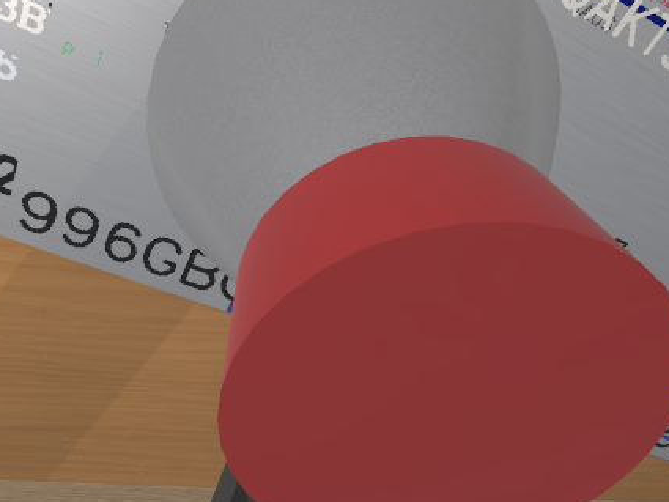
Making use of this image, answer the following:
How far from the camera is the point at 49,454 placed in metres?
0.283

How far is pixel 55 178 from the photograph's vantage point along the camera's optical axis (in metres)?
0.197

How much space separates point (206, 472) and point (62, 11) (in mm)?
252

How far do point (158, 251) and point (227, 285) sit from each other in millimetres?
34

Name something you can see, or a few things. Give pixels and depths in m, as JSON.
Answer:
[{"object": "bottle", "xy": [406, 255], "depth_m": 0.027}]

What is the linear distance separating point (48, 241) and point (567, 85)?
219mm

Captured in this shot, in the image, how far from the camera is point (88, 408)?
0.266m

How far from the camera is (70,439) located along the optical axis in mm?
278

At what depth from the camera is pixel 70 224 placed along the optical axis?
0.682 ft

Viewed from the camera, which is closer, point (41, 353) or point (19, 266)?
point (19, 266)

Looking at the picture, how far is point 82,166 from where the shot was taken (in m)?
0.195

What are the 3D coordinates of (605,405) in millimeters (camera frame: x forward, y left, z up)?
(34, -17, -10)

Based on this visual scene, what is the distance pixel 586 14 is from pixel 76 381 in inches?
10.92

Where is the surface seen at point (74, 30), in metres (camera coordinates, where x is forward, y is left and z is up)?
(0.169, 0.090, 0.076)

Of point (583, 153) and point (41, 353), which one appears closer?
point (583, 153)

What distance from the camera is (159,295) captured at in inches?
9.13

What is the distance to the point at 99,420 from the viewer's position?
272 mm
